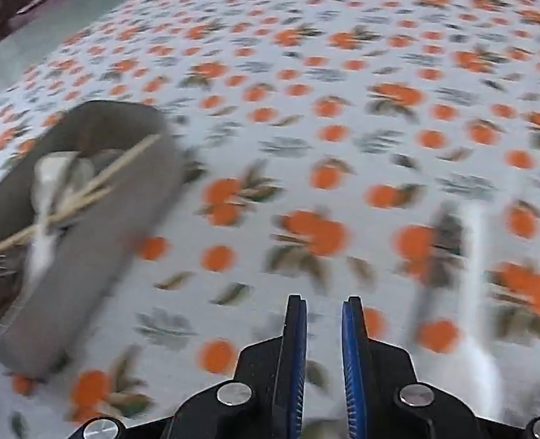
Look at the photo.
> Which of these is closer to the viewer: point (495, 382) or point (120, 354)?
point (495, 382)
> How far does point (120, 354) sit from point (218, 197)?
12.9 centimeters
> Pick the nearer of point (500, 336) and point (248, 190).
point (500, 336)
